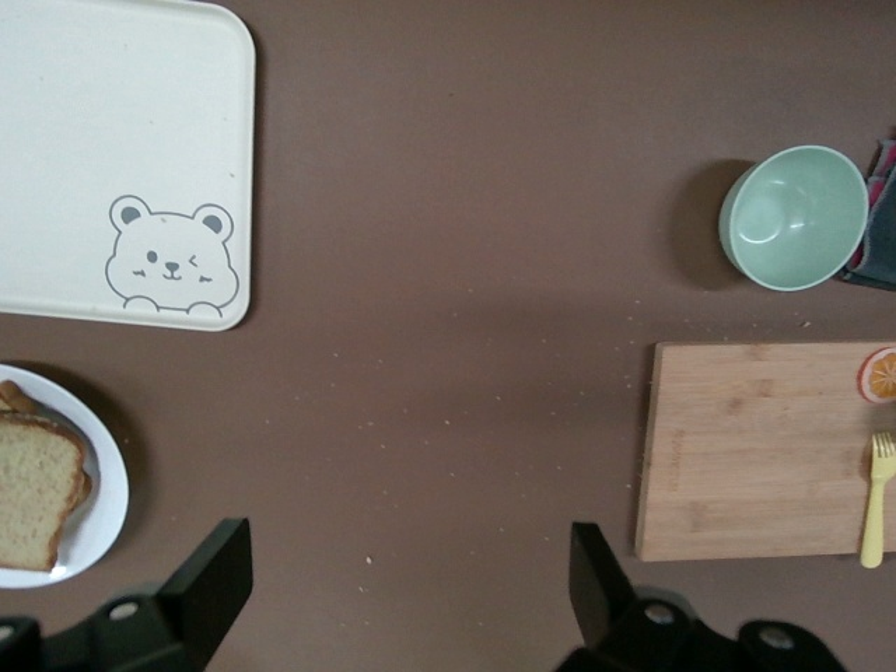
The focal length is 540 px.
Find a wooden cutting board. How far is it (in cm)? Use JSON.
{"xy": [758, 458], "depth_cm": 54.6}
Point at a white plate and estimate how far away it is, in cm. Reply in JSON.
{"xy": [91, 528], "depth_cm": 51.5}
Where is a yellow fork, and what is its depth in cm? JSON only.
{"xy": [872, 531], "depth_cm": 56.8}
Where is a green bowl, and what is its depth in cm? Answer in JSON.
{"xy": [794, 213], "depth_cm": 48.2}
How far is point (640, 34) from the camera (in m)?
0.458
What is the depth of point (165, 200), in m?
0.466
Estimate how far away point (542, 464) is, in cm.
55.1
